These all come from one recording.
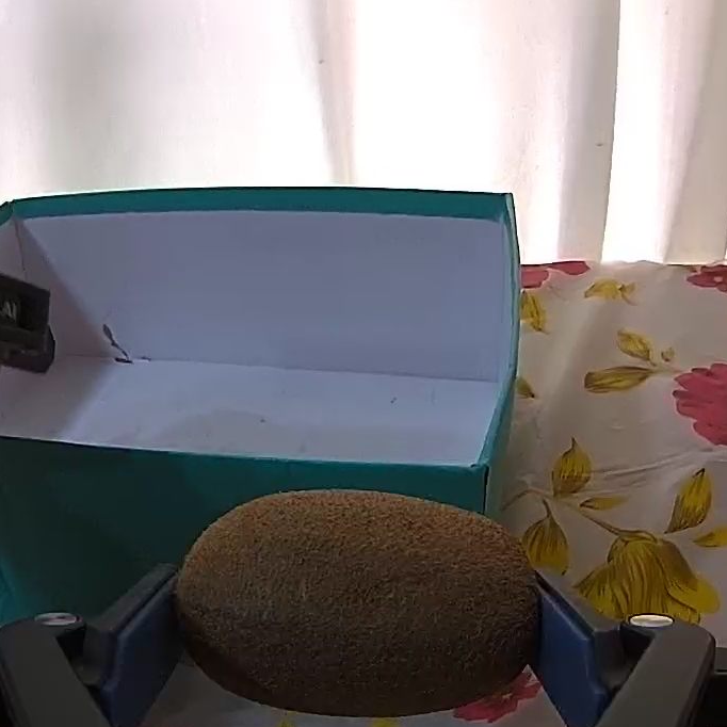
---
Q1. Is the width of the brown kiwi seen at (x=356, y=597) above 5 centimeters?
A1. Nope

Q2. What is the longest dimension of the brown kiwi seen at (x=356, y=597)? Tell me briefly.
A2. 5.6 centimeters or so.

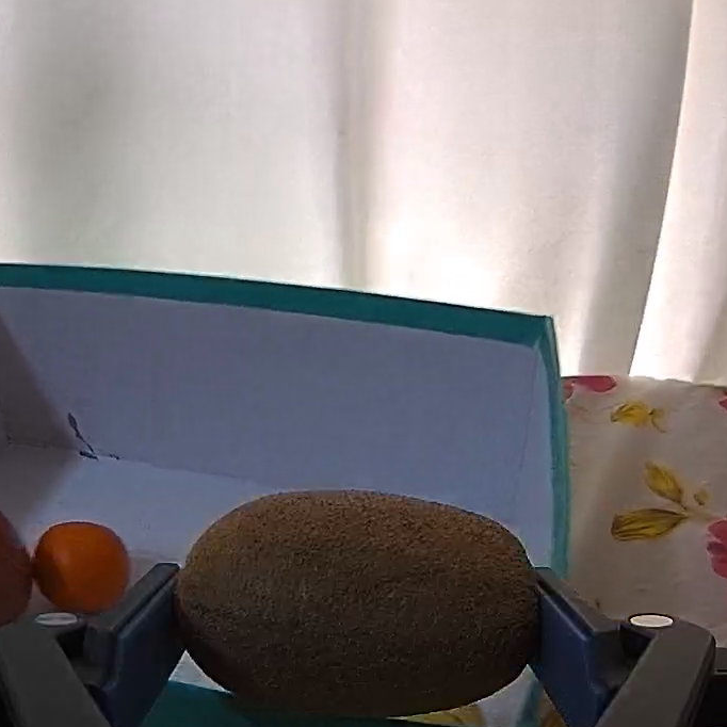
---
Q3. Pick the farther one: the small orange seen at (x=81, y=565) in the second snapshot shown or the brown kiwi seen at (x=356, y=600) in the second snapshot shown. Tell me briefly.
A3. It would be the small orange.

